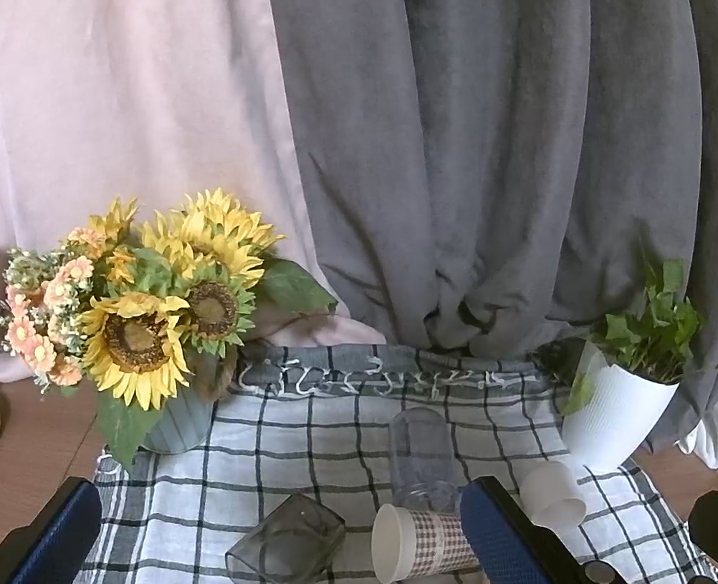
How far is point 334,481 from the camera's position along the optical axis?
432 millimetres

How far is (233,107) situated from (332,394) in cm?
36.5

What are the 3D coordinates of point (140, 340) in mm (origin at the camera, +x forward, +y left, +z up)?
(293, 159, -33)

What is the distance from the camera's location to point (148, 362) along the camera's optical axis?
0.966ft

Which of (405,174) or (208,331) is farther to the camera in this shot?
(405,174)

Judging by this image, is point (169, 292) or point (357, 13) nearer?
point (169, 292)

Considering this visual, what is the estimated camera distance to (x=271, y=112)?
0.468 meters

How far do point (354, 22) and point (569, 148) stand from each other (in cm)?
25.6

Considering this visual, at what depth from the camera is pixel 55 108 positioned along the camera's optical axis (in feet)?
1.149

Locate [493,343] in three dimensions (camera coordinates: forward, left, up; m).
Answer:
(0.584, -0.186, -0.065)

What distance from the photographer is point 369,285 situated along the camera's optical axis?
1.841ft

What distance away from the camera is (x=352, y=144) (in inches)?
17.83

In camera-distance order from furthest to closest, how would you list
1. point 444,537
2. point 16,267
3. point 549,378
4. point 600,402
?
point 549,378, point 600,402, point 444,537, point 16,267

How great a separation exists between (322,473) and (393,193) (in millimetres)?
311

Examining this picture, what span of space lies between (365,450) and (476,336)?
224 mm

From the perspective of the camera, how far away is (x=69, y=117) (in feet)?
1.181

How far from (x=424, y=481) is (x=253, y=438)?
7.90 inches

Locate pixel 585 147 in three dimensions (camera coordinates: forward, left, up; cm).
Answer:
(46.7, -28.1, 18.3)

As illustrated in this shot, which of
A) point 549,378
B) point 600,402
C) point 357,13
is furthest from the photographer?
point 549,378

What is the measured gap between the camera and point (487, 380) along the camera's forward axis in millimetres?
607

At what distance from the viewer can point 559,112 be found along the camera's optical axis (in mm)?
407

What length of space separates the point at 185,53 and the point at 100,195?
0.177m

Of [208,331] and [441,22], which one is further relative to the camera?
[441,22]
